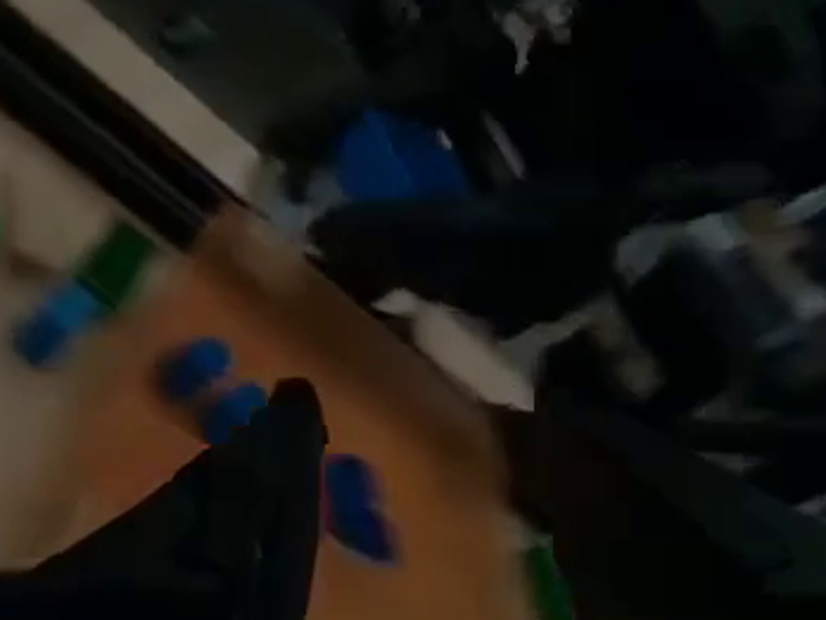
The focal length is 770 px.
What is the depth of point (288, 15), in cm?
310.5
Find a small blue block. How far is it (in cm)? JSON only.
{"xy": [198, 364], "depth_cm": 42.4}
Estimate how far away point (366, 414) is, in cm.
56.4
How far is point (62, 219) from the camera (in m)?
0.457
